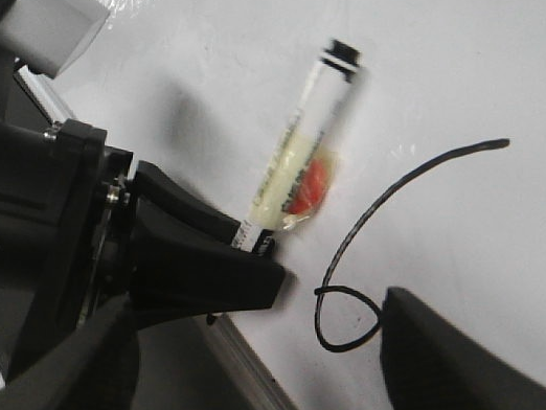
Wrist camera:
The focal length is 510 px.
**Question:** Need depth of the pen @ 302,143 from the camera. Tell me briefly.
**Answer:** Depth: 8.1 inches.

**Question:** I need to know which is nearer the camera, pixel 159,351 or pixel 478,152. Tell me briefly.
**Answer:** It's pixel 478,152.

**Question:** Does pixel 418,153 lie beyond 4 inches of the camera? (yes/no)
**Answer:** yes

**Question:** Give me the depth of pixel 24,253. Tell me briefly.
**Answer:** About 7.1 inches.

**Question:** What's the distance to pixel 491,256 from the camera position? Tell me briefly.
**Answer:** Estimated at 7.0 inches.

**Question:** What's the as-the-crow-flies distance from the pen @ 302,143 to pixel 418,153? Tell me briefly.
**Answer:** Roughly 1.8 inches.

